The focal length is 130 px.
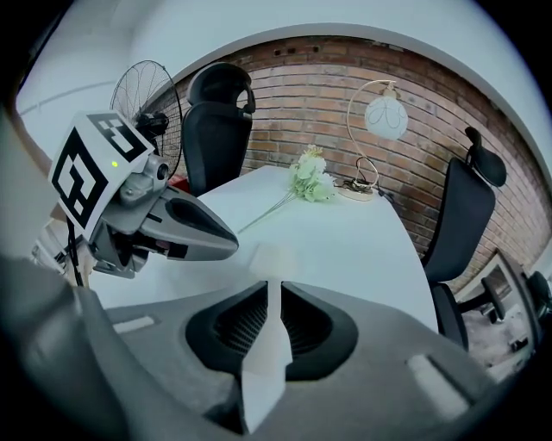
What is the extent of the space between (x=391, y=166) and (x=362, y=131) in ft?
0.690

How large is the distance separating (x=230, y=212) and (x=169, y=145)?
1.504m

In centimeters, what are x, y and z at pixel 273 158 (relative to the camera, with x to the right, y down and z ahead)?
(-0.8, -34.8, 70.8)

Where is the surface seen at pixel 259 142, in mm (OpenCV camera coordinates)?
(-93, -443, 694)

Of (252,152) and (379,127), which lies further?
(252,152)

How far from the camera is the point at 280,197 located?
1.235 ft

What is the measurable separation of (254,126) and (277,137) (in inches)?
6.18

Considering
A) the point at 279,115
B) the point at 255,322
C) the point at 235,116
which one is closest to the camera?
the point at 255,322

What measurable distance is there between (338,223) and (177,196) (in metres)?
0.306

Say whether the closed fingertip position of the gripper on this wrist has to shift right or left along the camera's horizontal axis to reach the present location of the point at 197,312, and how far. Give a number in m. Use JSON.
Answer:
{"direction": "left", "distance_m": 0.031}

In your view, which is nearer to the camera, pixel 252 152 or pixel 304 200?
pixel 304 200

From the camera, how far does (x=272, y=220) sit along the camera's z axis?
28.7 centimetres

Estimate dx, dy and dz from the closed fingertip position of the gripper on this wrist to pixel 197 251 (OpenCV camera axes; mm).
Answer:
(-68, -22, 8)

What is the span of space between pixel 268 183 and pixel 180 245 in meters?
0.396

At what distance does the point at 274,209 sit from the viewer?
0.322m

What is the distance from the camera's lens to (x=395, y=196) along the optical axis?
0.517 m

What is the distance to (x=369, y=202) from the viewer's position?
387mm

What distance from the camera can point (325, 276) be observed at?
178mm

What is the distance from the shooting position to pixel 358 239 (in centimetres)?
24.6

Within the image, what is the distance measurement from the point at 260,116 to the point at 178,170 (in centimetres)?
113.1

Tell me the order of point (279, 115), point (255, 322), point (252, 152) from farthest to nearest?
point (252, 152) > point (279, 115) > point (255, 322)

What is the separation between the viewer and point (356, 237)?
250 millimetres

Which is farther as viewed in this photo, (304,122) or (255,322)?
(304,122)

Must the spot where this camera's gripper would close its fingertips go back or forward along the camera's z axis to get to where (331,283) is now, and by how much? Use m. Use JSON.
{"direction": "forward", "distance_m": 0.063}

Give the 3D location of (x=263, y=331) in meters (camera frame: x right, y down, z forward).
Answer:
(-0.013, 0.126, 0.120)

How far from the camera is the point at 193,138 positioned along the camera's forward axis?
0.855 feet

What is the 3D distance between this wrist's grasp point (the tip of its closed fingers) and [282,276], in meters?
0.080
